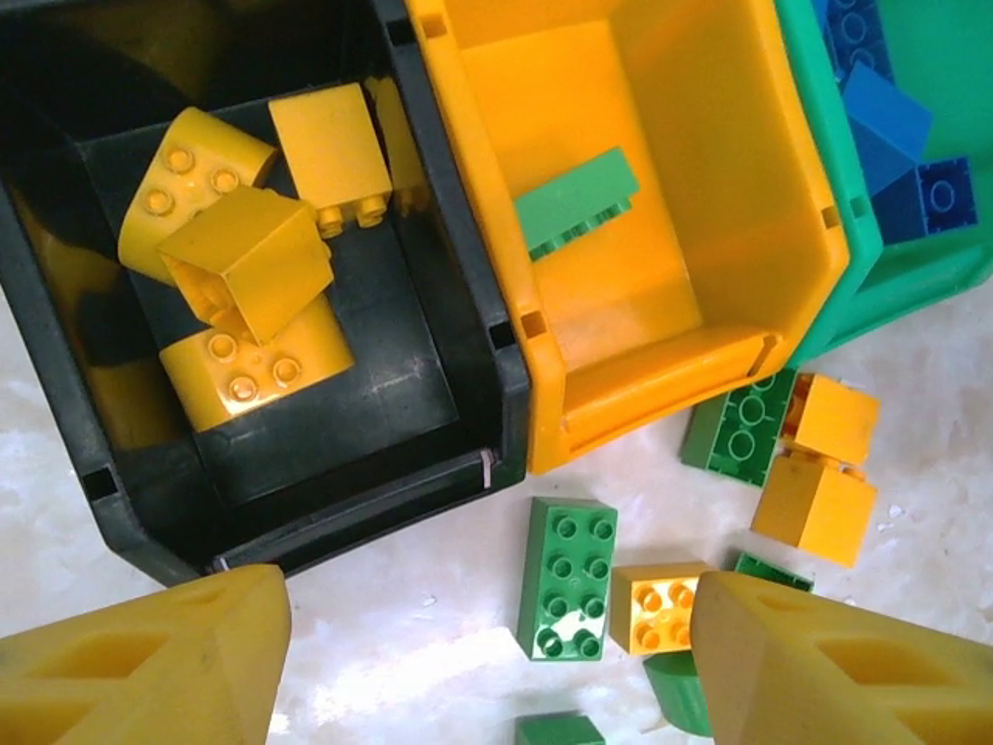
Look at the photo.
### Ranked by vertical place in the image, with rank 1 nearest the top edge, which of the blue lego at (933, 200) or the green brick at (570, 534) has the higher-numbered rank?
the green brick

### To stop the green brick at (570, 534) from being pushed sideways into the blue brick at (854, 34), which side of the green brick at (570, 534) should a stopper go on, left or right, as the camera sees it?
right

### To push the blue lego at (933, 200) toward the gripper, which side of it should your hand go on, left or right, as seen from the camera?
right

### A sideways reach starts at the green brick at (570, 534) and ends at the blue brick at (854, 34). Which image direction is that, right or left?
right

### If the robot grabbed at the view's centre and missed the blue lego at (933, 200), which way should the next attempt move, left or right?
right

